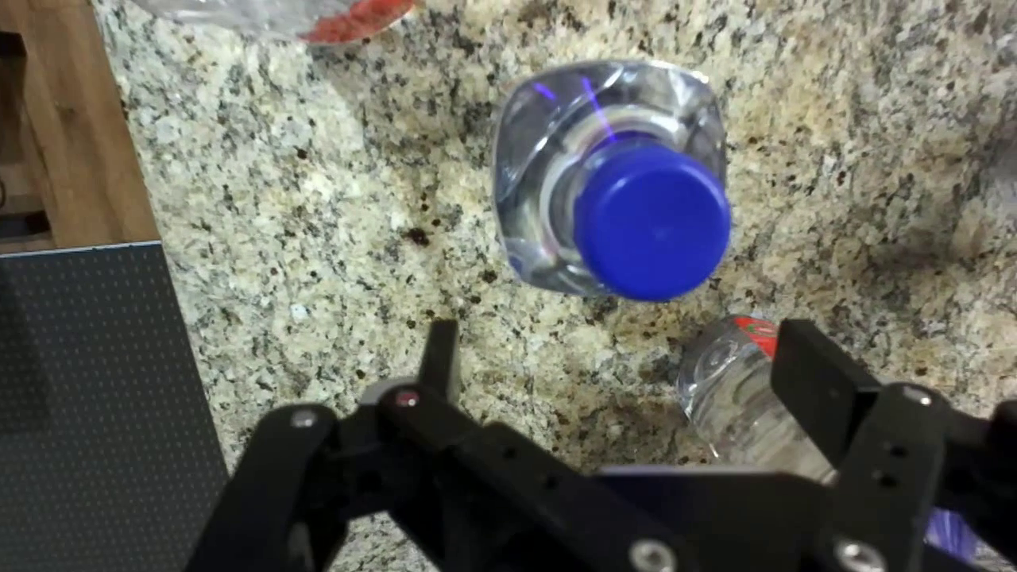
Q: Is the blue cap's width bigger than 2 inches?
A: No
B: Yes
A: A
